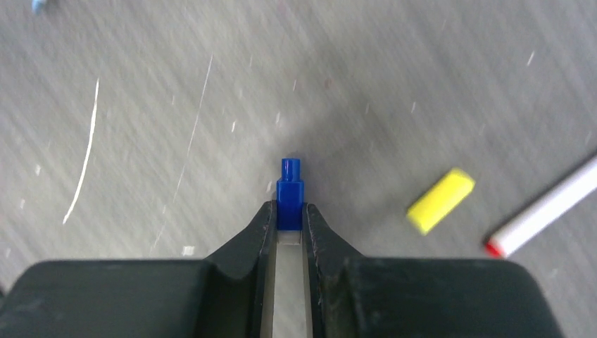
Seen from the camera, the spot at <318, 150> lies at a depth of 14.7 centimetres.
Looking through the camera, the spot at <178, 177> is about 15.6 centimetres away.
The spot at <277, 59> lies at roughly 14.2 centimetres from the camera.
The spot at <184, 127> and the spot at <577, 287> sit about 20.8 centimetres from each other.
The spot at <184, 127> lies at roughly 15.2 centimetres from the camera.
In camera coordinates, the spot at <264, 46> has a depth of 14.1 centimetres.
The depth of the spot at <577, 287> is 14.7 centimetres.
